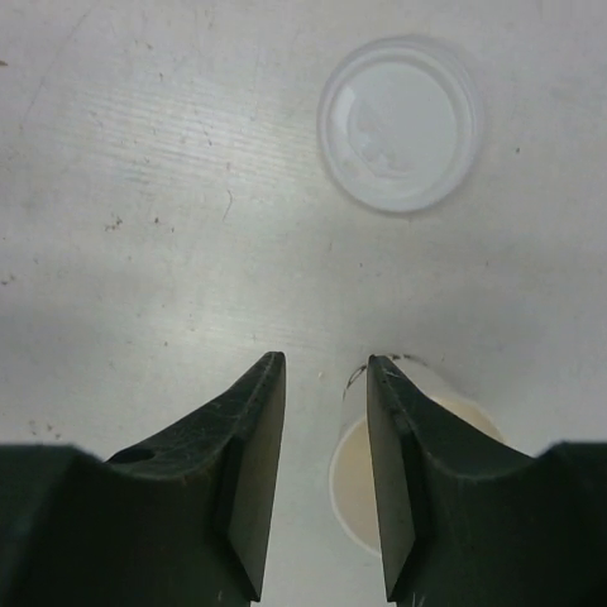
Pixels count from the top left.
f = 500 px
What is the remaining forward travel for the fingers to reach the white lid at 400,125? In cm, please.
About 18.5 cm.
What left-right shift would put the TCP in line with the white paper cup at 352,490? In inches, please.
Roughly 0.5 in to the right.
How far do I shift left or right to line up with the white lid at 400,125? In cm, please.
4.2 cm to the right to line up with the white lid at 400,125.
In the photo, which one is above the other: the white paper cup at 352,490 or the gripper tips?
In the photo, the gripper tips are above the white paper cup at 352,490.
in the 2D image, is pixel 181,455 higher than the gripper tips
No.
